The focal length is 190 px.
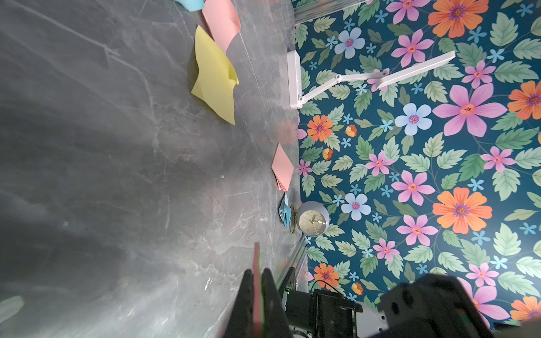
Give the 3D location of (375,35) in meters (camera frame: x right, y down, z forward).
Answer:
(0.326, -0.391, 0.615)

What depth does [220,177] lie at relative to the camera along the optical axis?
0.230 m

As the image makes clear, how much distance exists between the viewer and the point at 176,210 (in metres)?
0.165

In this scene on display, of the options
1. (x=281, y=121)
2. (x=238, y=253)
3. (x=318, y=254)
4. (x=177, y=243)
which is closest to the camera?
(x=177, y=243)

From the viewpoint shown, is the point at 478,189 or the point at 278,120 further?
the point at 478,189

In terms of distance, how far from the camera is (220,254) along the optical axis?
0.224 m

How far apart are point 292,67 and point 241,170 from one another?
1.277ft

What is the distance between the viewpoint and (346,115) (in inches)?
25.96

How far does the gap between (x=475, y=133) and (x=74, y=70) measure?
80.1 centimetres

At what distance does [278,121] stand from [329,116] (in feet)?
0.985

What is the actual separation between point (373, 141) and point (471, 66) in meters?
0.287

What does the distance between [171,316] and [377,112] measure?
2.282ft

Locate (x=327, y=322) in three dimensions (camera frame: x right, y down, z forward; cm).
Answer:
(10.0, 25.3, 33.6)

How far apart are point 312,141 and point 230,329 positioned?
679 millimetres

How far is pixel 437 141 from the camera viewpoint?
57.7 cm

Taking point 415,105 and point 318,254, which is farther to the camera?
point 318,254

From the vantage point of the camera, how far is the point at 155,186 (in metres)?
0.147

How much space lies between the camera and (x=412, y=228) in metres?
0.610

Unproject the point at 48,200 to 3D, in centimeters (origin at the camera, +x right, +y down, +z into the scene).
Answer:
(-11.2, 1.5, 9.0)

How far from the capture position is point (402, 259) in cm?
62.4

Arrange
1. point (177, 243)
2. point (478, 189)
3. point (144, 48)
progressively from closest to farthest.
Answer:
point (144, 48), point (177, 243), point (478, 189)

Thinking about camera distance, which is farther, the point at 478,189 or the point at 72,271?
the point at 478,189

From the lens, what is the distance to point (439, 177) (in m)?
0.580
